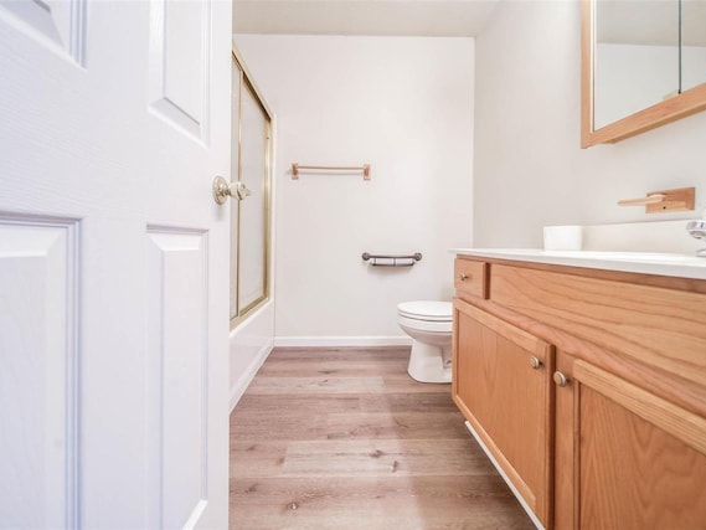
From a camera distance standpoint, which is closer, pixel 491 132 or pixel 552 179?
pixel 552 179

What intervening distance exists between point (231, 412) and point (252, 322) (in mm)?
509

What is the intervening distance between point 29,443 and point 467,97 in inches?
107

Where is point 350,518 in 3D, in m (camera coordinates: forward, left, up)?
(0.89, 0.01, -0.74)

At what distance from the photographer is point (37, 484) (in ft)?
0.92

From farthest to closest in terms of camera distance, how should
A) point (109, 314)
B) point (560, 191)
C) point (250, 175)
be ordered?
point (250, 175), point (560, 191), point (109, 314)

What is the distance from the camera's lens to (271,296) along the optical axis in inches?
88.3

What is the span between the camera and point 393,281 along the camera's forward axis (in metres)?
2.33

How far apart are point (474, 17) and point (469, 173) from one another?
100 centimetres

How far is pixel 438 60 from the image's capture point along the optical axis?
88.6 inches

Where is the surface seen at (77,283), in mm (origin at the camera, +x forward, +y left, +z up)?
(318, 295, -20)

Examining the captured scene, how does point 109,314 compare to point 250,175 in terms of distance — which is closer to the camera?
point 109,314

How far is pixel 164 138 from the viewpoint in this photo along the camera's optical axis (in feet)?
1.51

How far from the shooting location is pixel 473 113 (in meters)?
2.29

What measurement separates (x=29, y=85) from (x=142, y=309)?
10.3 inches

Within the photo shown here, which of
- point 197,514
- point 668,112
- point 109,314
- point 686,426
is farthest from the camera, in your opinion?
point 668,112

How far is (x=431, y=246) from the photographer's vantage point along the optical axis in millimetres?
2341

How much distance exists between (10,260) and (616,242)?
4.78 ft

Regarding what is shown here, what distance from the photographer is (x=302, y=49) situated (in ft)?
7.28

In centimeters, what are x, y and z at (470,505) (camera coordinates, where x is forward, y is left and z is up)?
(94, -36, -74)

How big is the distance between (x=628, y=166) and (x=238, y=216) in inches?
65.8

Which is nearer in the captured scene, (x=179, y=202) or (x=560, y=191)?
(x=179, y=202)

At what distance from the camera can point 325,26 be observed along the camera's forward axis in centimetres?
213
